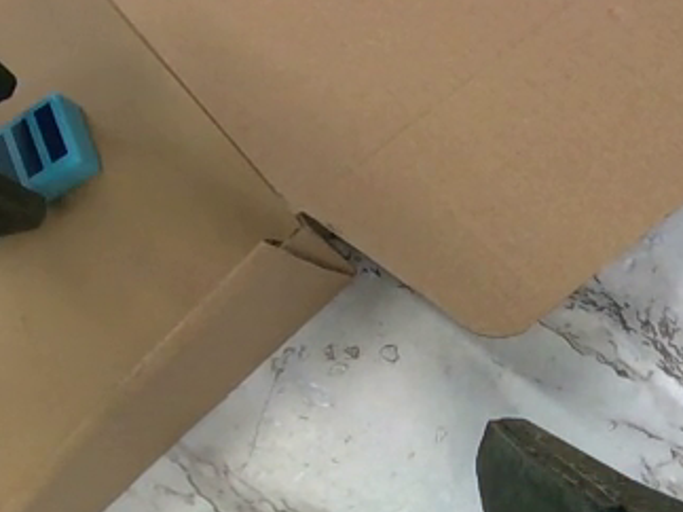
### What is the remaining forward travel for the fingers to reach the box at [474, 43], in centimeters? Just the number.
10.6

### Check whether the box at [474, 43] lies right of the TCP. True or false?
true

